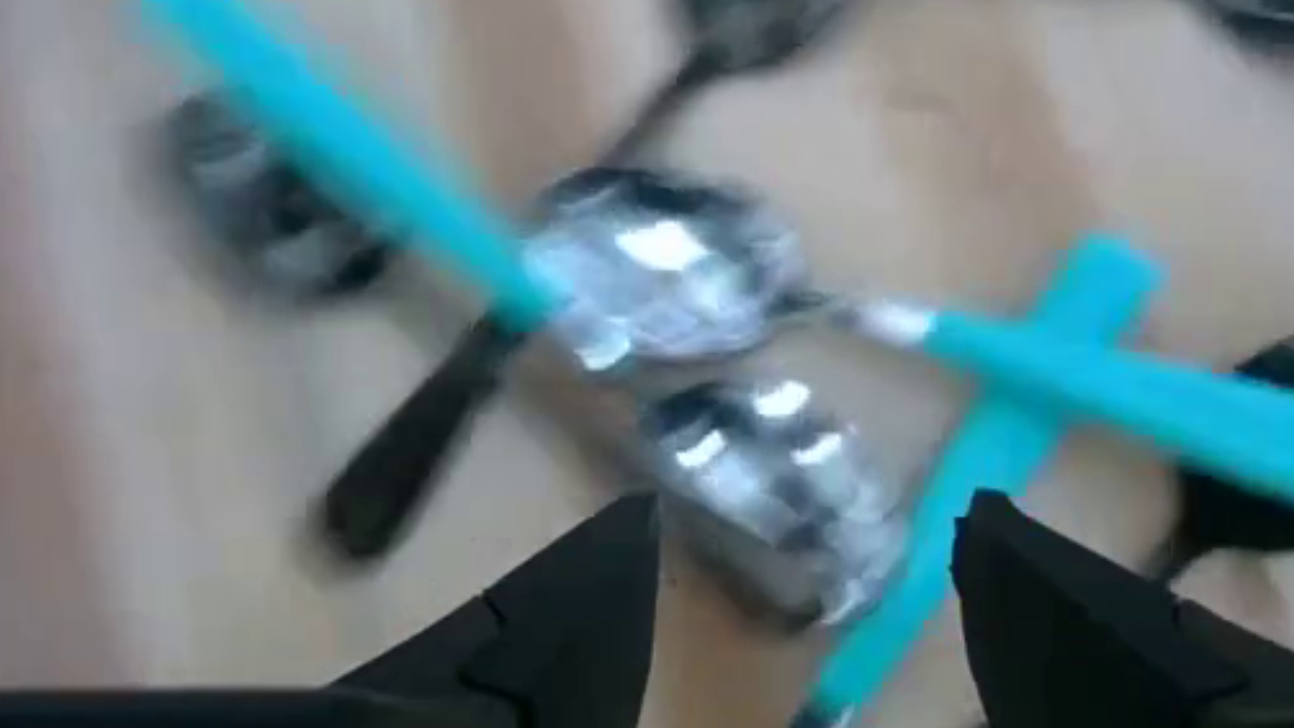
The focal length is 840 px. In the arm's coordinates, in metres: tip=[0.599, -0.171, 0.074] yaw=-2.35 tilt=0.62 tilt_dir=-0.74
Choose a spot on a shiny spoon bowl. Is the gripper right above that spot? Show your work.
Shiny spoon bowl: pixel (757, 466)
Going straight down, the gripper lands at: (794, 552)
Gap right in the image ≈ -0.006 m
Gap up in the image ≈ 0.016 m
Image right, in the arm's axes = (cos(yaw), sin(yaw)) = (cos(-2.35), sin(-2.35)) = (-0.703, -0.711)
Image up, in the arm's axes = (-sin(yaw), cos(yaw)) = (0.711, -0.703)
Move = gap right × image right + gap up × image up = -0.006 × (-0.703, -0.711) + 0.016 × (0.711, -0.703) = (0.016, -0.007) m
Target = tip + move = (0.599, -0.171) + (0.016, -0.007) = (0.615, -0.178) m
Distance to move = √(0.016² + (-0.007)²) = 0.017 m
Lined up (within 0.02 m)? 0.017 < 0.02, so yes
